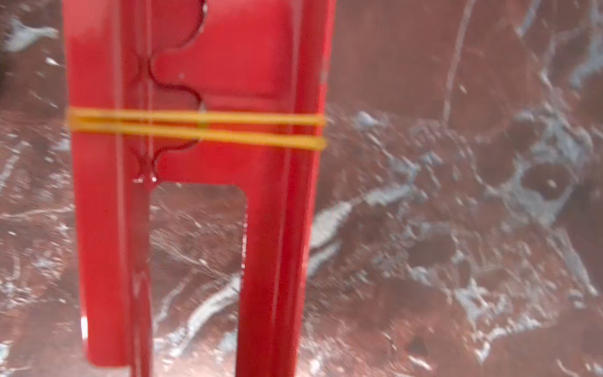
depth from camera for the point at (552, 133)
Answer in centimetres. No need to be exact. 20 cm
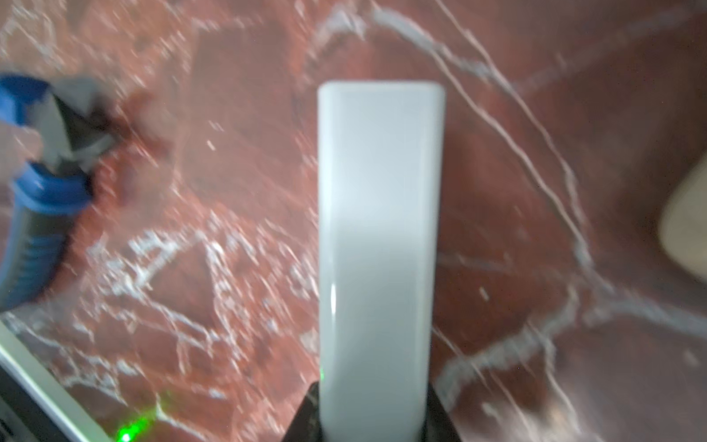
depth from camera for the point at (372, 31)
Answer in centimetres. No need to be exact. 9 cm
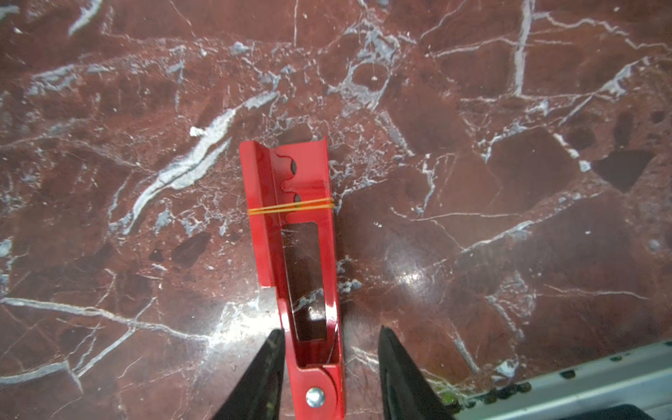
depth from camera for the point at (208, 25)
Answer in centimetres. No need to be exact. 15 cm
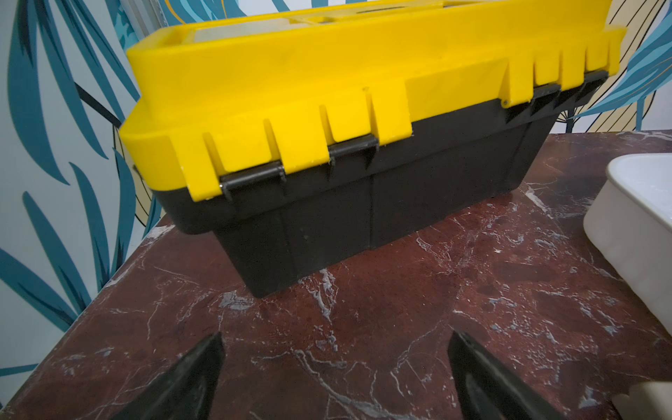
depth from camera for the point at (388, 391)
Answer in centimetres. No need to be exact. 16 cm
